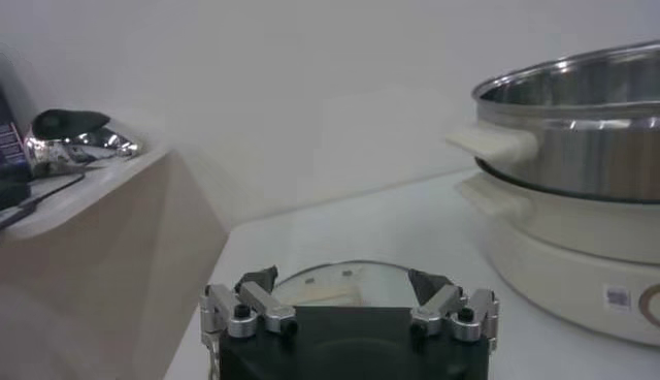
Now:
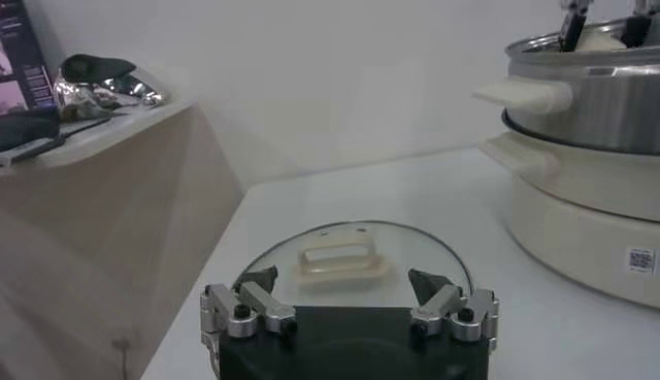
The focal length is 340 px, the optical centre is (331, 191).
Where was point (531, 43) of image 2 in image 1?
[495, 83]
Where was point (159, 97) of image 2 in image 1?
[135, 147]
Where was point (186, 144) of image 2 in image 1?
[165, 189]
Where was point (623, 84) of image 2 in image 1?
[582, 136]
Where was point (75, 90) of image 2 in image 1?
[47, 145]
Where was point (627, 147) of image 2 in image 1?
[593, 194]
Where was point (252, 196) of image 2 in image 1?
[236, 239]
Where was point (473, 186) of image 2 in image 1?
[455, 216]
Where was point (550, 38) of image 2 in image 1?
[512, 77]
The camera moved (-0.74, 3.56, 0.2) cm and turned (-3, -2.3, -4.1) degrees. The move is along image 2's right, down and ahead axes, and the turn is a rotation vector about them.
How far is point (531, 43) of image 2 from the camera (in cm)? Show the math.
In image 1: (495, 83)
Lens distortion: small
With the camera's turn undone = (495, 83) rotated by (3, 2.3, 4.1) degrees = (524, 74)
Shift in y = 74 - 43 = 31 px
Pixels from centre = 74 - 191 = -117 px
Depth = (focal length · move down - pixels from centre · move ahead) / shift = (340 · 3.56 - (-117) · 0.2) / 31 = (1210.4 - (-23.4)) / 31 = 1233.8 / 31 = 39.8 cm
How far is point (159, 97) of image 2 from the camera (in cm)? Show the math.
In image 1: (135, 147)
Lens distortion: small
With the camera's turn undone = (135, 147) rotated by (3, 2.3, 4.1) degrees = (155, 117)
Shift in y = 117 - 97 = 20 px
Pixels from centre = 117 - 191 = -74 px
Depth = (focal length · move down - pixels from centre · move ahead) / shift = (340 · 3.56 - (-74) · 0.2) / 20 = (1210.4 - (-14.8)) / 20 = 1225.2 / 20 = 61.3 cm
